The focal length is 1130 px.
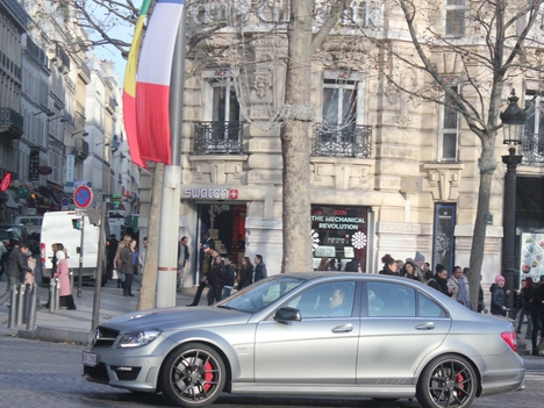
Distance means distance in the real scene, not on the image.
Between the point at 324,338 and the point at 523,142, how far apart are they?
21.1 metres

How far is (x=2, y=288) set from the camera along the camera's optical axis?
35207 mm

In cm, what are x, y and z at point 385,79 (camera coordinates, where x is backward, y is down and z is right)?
(-3014, -333, 304)

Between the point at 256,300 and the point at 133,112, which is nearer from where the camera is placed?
the point at 256,300

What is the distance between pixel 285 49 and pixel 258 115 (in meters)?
2.01

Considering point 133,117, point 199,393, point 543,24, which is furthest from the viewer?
point 543,24

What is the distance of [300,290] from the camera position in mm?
11269

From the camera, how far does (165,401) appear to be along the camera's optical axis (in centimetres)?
1138

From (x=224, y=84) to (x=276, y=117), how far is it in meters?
10.9

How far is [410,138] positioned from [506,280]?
8.53 metres

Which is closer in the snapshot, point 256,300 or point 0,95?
point 256,300

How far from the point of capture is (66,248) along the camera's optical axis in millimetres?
35809

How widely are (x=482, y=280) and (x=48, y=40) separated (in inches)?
512

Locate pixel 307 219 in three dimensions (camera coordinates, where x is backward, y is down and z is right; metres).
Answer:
(-19.60, 0.26, 0.62)

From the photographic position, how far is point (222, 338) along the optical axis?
423 inches

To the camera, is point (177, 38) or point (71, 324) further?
point (71, 324)

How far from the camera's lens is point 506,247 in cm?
2272

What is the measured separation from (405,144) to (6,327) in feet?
40.9

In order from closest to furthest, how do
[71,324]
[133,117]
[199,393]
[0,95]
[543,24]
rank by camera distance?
[199,393], [133,117], [71,324], [543,24], [0,95]

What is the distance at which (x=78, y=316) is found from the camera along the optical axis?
25972 millimetres

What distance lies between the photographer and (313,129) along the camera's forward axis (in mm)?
30195

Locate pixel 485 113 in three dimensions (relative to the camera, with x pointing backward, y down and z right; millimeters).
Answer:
(-30016, -2424, 5703)

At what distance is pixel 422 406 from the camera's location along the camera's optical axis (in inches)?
461
